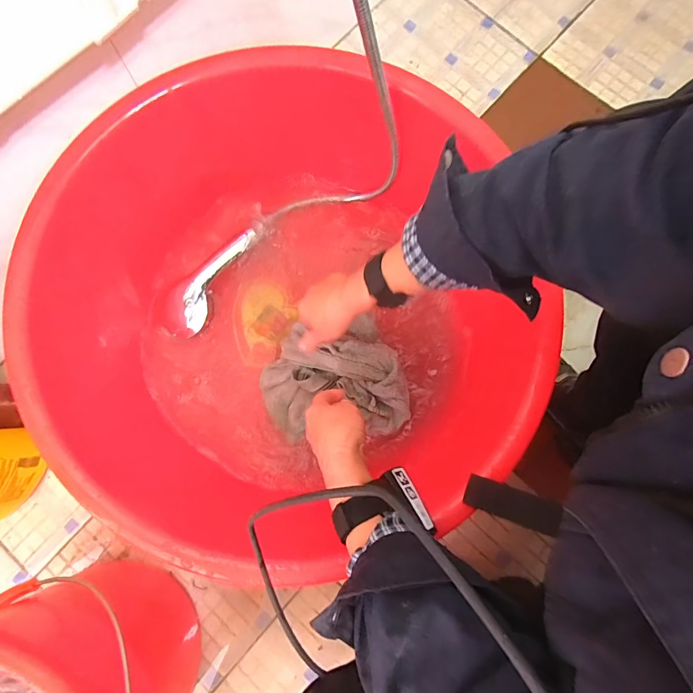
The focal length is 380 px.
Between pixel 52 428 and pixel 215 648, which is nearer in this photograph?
pixel 52 428

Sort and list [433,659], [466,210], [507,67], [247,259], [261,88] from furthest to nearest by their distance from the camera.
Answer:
[507,67] > [247,259] > [261,88] > [466,210] > [433,659]

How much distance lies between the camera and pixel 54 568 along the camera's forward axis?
0.526 metres

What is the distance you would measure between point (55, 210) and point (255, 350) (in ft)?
0.994

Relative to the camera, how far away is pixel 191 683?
498 mm

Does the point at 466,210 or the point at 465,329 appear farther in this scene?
the point at 465,329

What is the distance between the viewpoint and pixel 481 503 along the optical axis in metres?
0.374

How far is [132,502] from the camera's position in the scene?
380mm

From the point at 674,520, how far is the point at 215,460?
1.641 ft

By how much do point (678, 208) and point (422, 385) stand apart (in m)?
0.397

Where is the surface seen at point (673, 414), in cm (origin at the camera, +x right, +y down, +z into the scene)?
(15.3, 3.2, 18.6)

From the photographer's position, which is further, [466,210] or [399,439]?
[399,439]

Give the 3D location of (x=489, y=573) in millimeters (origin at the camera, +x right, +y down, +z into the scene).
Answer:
(206, 331, 558)

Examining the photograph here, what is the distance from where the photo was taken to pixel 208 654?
0.511 meters

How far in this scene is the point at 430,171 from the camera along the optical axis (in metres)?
0.531

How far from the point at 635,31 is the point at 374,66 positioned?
2.220 feet

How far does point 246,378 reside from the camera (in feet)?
1.874

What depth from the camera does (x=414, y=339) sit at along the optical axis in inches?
23.43

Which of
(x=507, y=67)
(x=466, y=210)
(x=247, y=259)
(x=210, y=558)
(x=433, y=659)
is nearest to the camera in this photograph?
(x=433, y=659)

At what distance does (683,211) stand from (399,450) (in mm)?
413

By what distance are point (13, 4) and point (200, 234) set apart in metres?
0.317

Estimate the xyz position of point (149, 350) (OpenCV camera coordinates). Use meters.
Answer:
(-0.302, 0.006, 0.562)

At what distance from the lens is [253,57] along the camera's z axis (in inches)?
17.89
